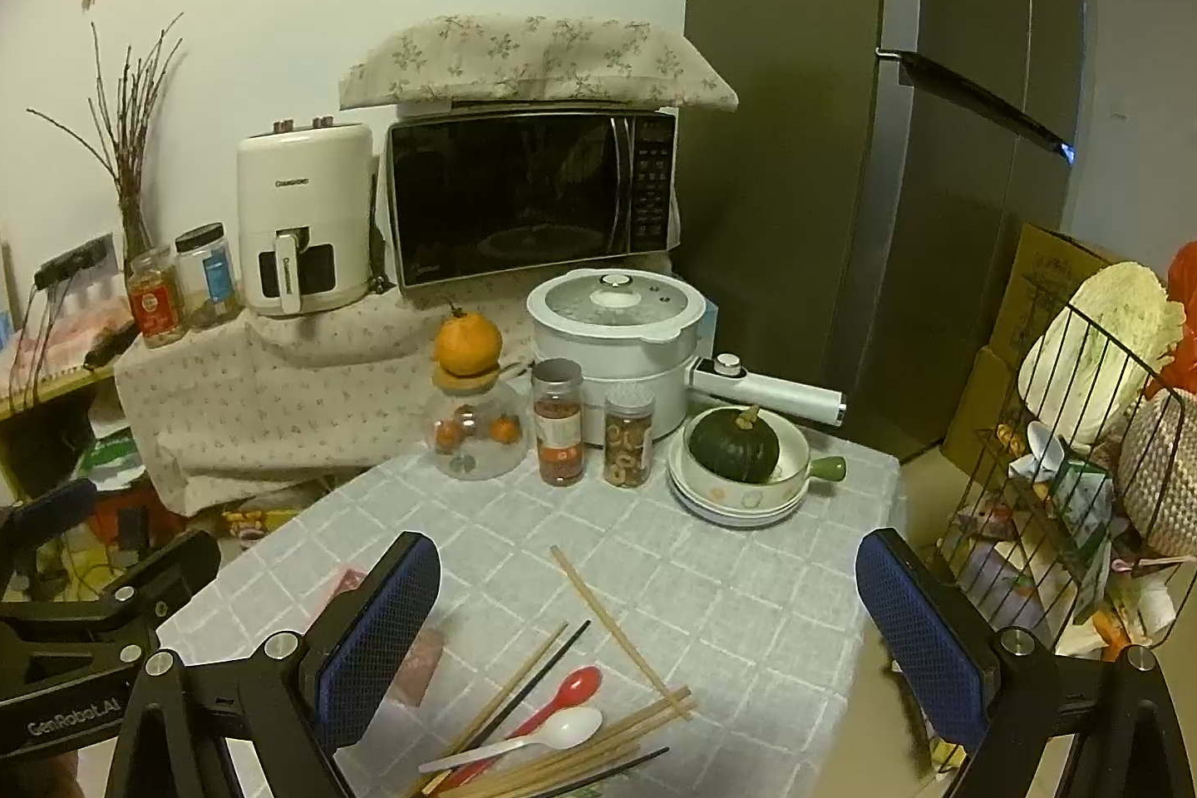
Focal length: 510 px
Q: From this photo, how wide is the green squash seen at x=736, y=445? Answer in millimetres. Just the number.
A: 99
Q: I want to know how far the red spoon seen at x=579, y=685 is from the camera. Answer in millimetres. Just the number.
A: 384
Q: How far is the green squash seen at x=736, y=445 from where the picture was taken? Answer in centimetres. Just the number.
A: 54.3
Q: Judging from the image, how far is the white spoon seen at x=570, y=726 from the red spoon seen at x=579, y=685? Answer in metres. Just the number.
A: 0.041
